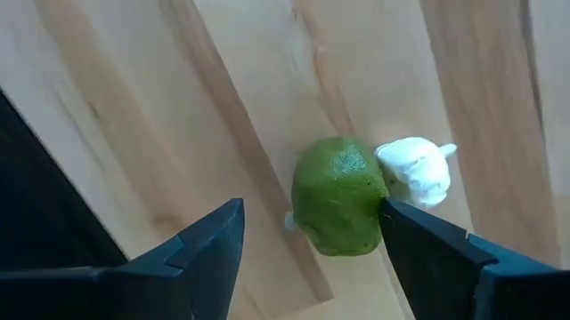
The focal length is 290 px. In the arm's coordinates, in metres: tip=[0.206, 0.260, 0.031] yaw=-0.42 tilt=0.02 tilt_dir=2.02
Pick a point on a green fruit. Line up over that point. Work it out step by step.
Green fruit: at (338, 206)
Where the gripper would land: (318, 208)
Gap right in the image ≈ 0.007 m
Gap up in the image ≈ 0.001 m
Image right, in the arm's axes = (cos(yaw), sin(yaw)) = (cos(-0.42), sin(-0.42)) = (0.913, -0.408)
Image up, in the arm's axes = (-sin(yaw), cos(yaw)) = (0.408, 0.913)
Move = gap right × image right + gap up × image up = 0.007 × (0.913, -0.408) + 0.001 × (0.408, 0.913) = (0.007, -0.002) m
Target = tip + move = (0.206, 0.260) + (0.007, -0.002) = (0.213, 0.258) m
Distance to move = √(0.007² + (-0.002)²) = 0.007 m
Lined up already (within 0.02 m)? 0.007 < 0.02, so yes
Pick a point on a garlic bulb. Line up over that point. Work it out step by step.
Garlic bulb: at (414, 172)
Where the gripper would land: (318, 208)
Gap right in the image ≈ 0.041 m
Gap up in the image ≈ 0.009 m
Image right, in the arm's axes = (cos(yaw), sin(yaw)) = (cos(-0.42), sin(-0.42)) = (0.913, -0.408)
Image up, in the arm's axes = (-sin(yaw), cos(yaw)) = (0.408, 0.913)
Move = gap right × image right + gap up × image up = 0.041 × (0.913, -0.408) + 0.009 × (0.408, 0.913) = (0.041, -0.009) m
Target = tip + move = (0.206, 0.260) + (0.041, -0.009) = (0.247, 0.251) m
Distance to move = √(0.041² + (-0.009)²) = 0.042 m
Lined up already (within 0.02 m)? 0.042 ≥ 0.02, so no
